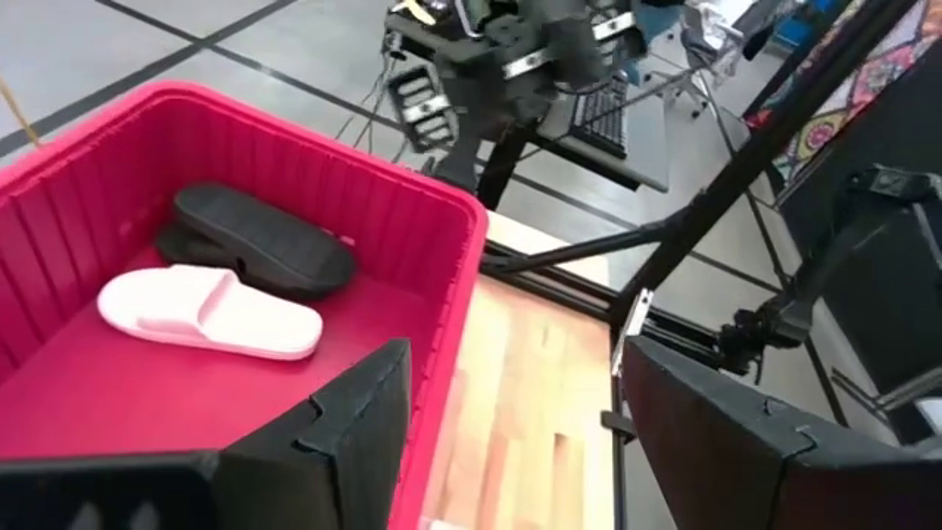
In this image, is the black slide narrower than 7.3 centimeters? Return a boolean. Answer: False
